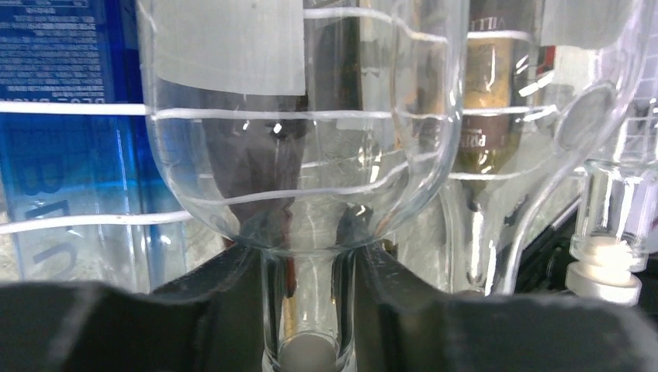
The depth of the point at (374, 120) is 96 millimeters.
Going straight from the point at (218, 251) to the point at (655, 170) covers 271 millimeters.
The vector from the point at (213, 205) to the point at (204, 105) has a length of 29 millimeters.
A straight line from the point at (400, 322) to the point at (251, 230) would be 65 millimeters long.
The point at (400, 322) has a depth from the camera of 46 millimeters.
